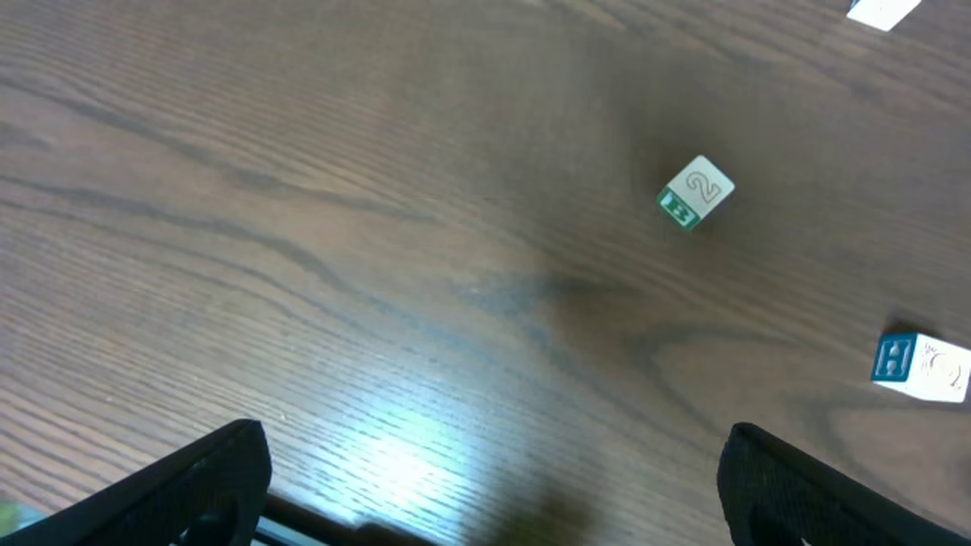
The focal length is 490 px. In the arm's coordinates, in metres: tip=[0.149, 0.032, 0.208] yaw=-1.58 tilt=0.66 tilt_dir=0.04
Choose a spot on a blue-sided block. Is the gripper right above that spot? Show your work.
Blue-sided block: pixel (898, 343)
Where the gripper would land: (500, 396)
Error right in the image ≈ 0.237 m
Error up in the image ≈ 0.033 m
Image right, in the arm's axes = (cos(yaw), sin(yaw)) = (cos(-1.58), sin(-1.58)) = (-0.009, -1.000)
Image up, in the arm's axes = (-sin(yaw), cos(yaw)) = (1.000, -0.009)
Move = error right · image right + error up · image up = 0.237 · (-0.009, -1.000) + 0.033 · (1.000, -0.009) = (0.031, -0.237) m
Target = tip + move = (0.149, 0.032) + (0.031, -0.237) = (0.180, -0.205) m
Length of the move = √(0.031² + (-0.237)²) = 0.239 m
Lined up (within 0.02 m)? 0.239 ≥ 0.02, so no
